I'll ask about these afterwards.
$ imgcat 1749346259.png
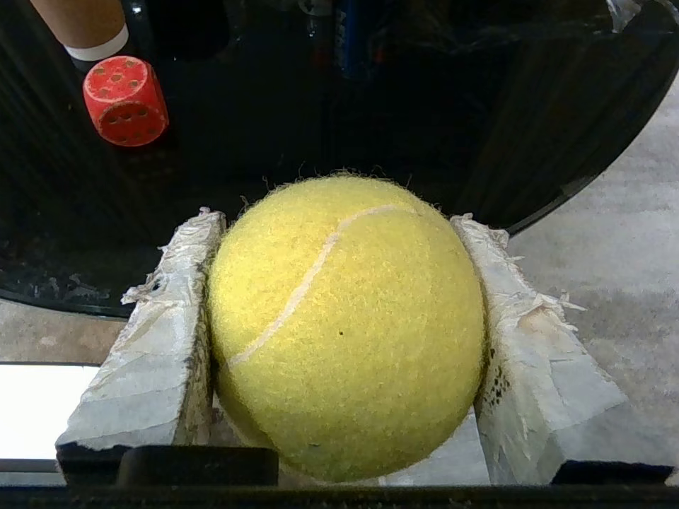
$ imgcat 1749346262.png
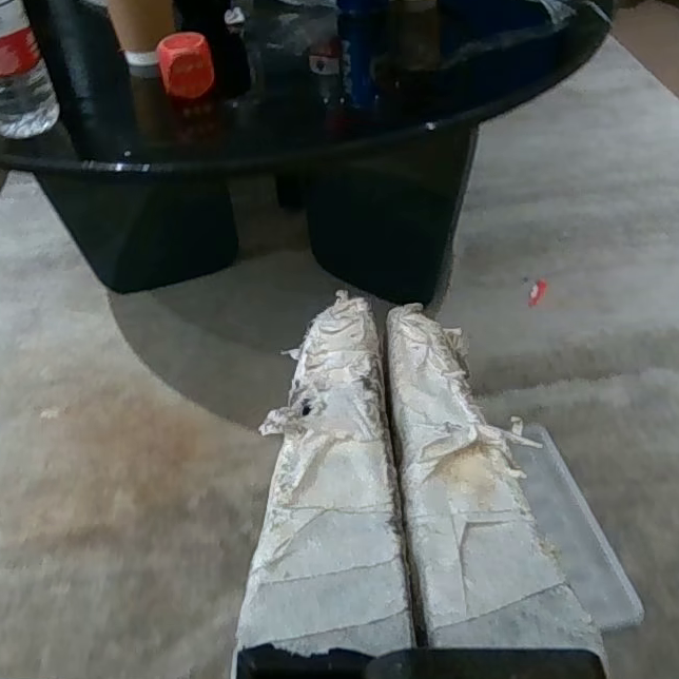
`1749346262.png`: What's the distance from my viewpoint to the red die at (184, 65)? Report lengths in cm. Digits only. 67.9
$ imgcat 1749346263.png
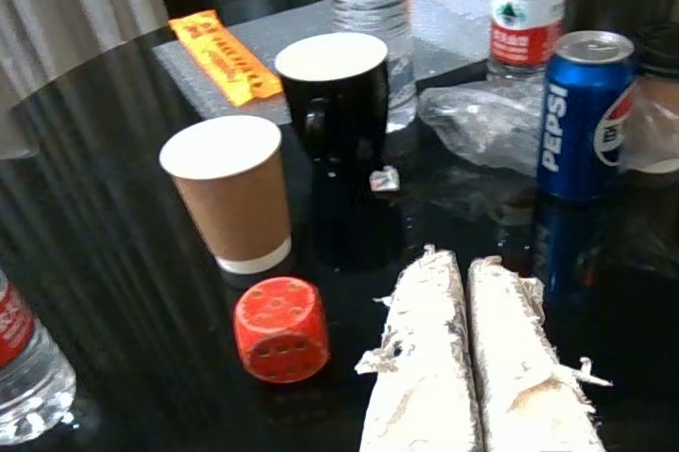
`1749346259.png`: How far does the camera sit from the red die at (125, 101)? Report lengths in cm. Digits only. 31.8
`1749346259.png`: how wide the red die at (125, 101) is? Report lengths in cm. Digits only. 5.5
